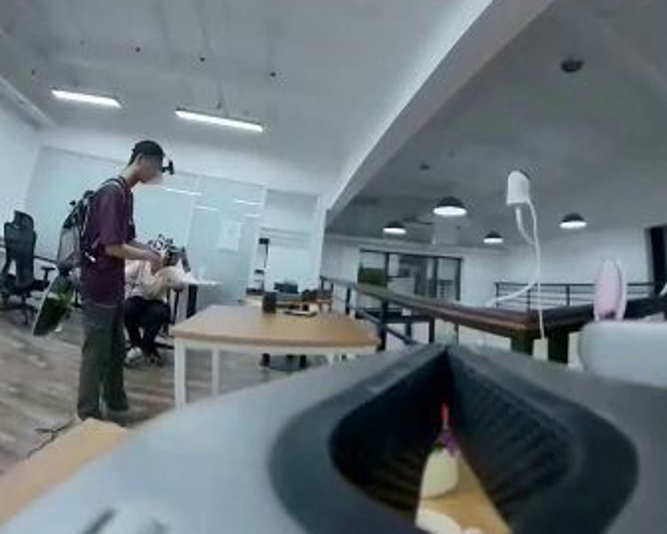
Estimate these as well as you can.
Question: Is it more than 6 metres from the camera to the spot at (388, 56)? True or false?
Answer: false

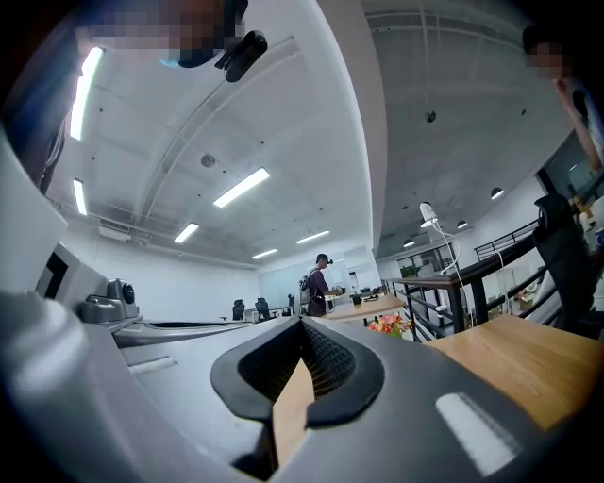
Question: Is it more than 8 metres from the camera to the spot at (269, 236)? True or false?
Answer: false

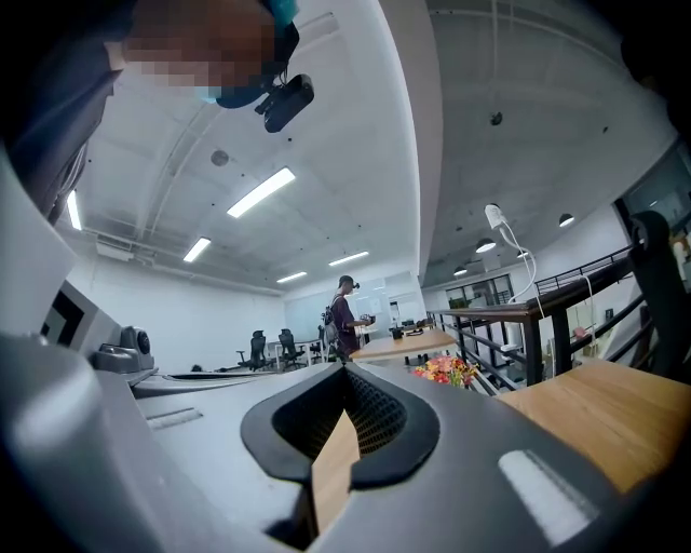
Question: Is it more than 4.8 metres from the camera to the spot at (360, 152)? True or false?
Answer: false

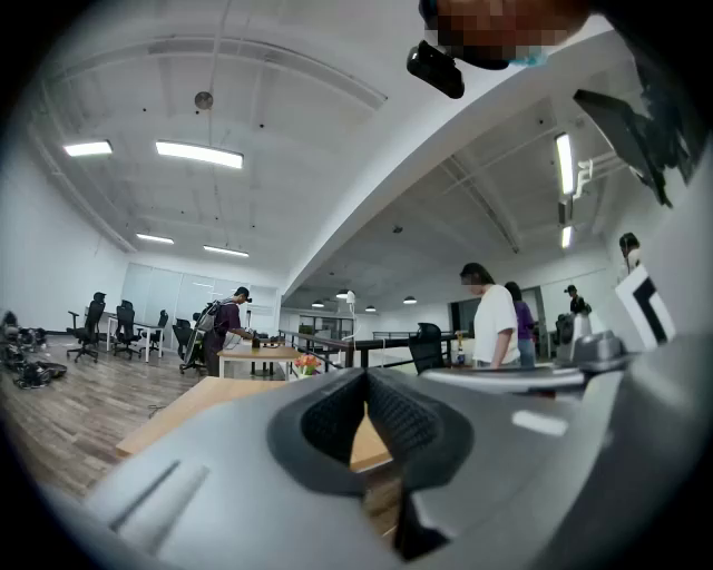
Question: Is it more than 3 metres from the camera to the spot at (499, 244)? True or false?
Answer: true

